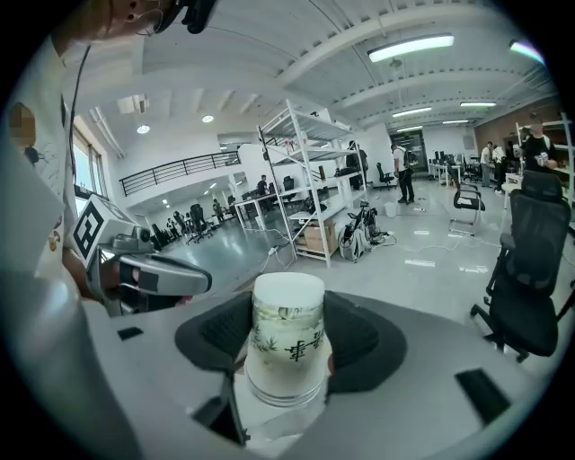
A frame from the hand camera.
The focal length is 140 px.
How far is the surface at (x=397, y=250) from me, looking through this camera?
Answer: About 1.57 m.
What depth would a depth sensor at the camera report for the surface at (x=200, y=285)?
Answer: About 0.13 m.
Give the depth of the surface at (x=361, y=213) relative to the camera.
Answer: About 2.17 m.
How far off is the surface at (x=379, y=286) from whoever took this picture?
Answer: About 1.17 m.
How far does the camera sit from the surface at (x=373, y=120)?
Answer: About 3.79 m.
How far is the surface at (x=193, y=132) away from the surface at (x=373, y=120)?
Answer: About 7.85 m.
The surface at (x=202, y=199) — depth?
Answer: About 5.72 m.
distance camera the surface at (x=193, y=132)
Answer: About 4.93 m.
